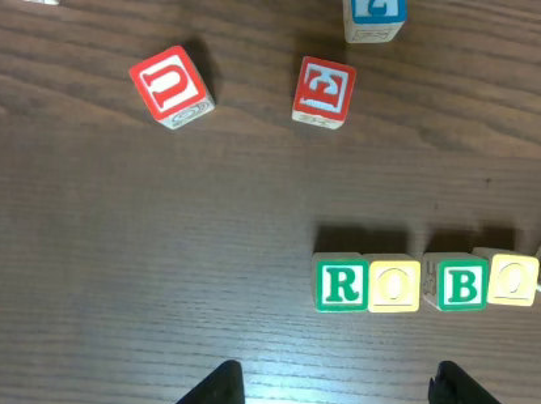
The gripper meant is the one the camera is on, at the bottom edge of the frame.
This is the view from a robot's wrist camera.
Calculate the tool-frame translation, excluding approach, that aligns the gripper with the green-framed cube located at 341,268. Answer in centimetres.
It's 0.4 cm to the right and 5.0 cm down in the gripper's frame.
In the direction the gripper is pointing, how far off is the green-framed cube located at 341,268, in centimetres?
Approx. 13.6 cm.
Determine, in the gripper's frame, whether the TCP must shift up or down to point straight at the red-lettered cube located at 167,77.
Move up.
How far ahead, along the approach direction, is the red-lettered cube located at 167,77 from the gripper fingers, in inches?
6.3 in.
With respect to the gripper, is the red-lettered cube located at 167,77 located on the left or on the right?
It's left for the red-lettered cube located at 167,77.
